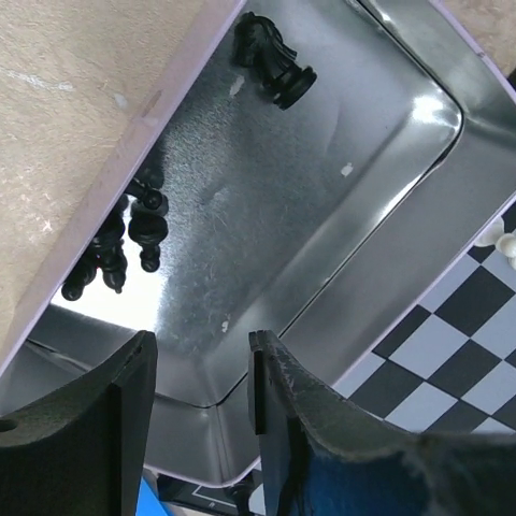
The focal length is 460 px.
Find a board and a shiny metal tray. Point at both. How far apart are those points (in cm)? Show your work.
Board: at (483, 366), depth ~ 24.9 cm
Shiny metal tray: at (334, 194), depth ~ 19.8 cm
Gap in the image plane ~ 12.6 cm
Depth gap = 24.9 - 19.8 = 5.1 cm
Total distance = sqrt(gap in the image plane**2 + depth gap**2) = sqrt(12.6**2 + 5.1**2) = 13.6 cm
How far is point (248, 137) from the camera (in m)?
0.18
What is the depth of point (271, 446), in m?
0.09
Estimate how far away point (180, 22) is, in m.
0.16
